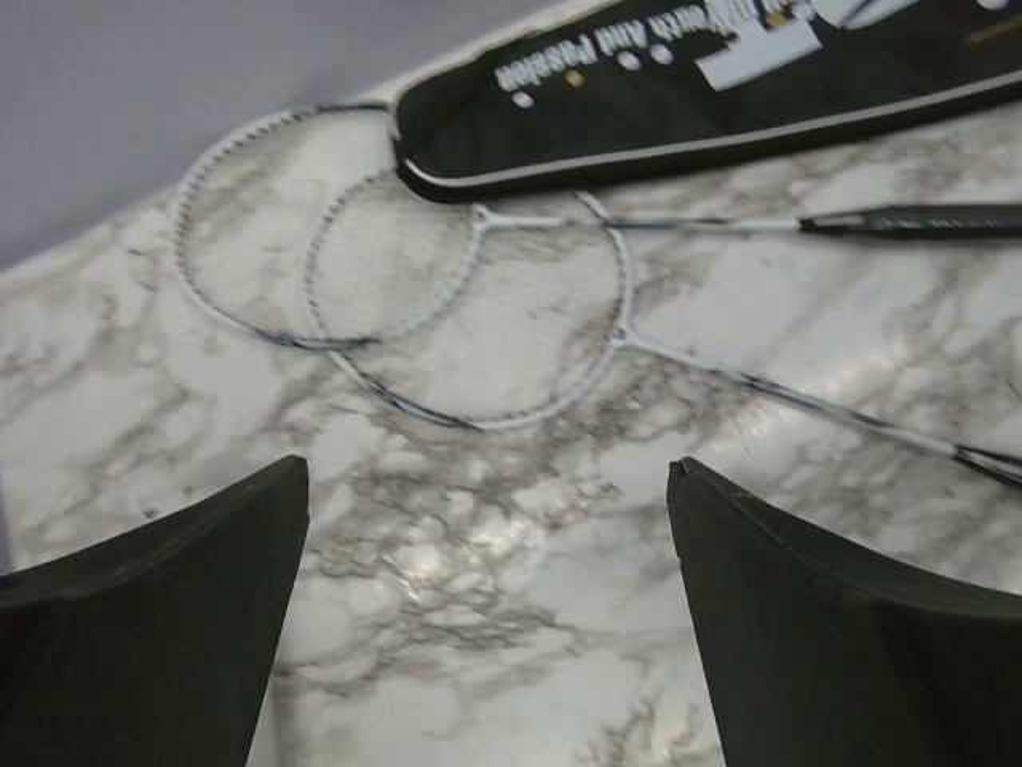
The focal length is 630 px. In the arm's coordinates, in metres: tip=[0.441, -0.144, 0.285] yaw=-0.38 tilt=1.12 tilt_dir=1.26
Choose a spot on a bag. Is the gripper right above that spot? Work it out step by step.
Bag: pixel (641, 88)
Going straight down, the gripper lands at: (562, 517)
Error right in the picture: about 0.063 m
Error up in the picture: about 0.286 m
Picture right, in the arm's axes = (cos(yaw), sin(yaw)) = (cos(-0.38), sin(-0.38)) = (0.929, -0.371)
Picture up, in the arm's axes = (-sin(yaw), cos(yaw)) = (0.371, 0.929)
Move = error right * picture right + error up * picture up = 0.063 * (0.929, -0.371) + 0.286 * (0.371, 0.929) = (0.165, 0.242) m
New position = tip + move = (0.441, -0.144) + (0.165, 0.242) = (0.606, 0.098) m
Length of the move = sqrt(0.165^2 + 0.242^2) = 0.293 m
Lined up (within 0.02 m)? 0.293 >= 0.02, so no
